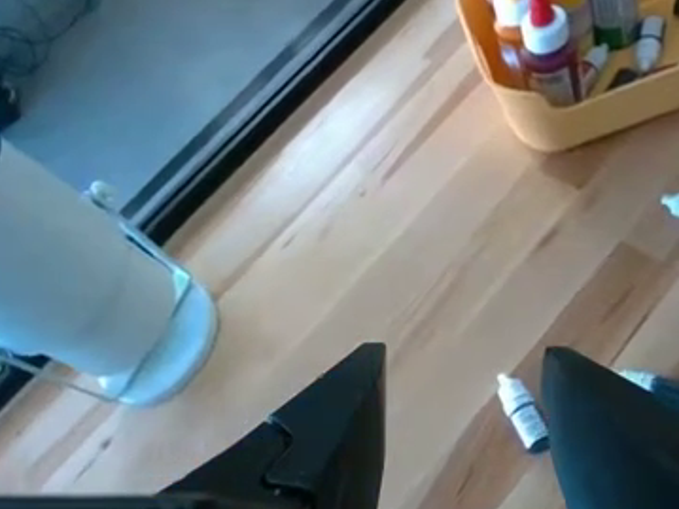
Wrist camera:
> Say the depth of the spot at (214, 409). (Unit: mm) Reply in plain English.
The spot at (214, 409) lies at roughly 448 mm from the camera.
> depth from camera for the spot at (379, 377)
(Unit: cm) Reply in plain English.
The camera is separated from the spot at (379, 377) by 9.2 cm.
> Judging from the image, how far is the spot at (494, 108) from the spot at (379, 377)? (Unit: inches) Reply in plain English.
As the crow flies, the spot at (494, 108) to the spot at (379, 377) is 16.9 in.
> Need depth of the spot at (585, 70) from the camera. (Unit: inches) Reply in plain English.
Measured from the camera, the spot at (585, 70) is 16.8 in away.
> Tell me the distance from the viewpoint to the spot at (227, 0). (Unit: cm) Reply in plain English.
The spot at (227, 0) is at a depth of 272.1 cm.
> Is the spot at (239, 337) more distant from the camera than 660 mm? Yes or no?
No.
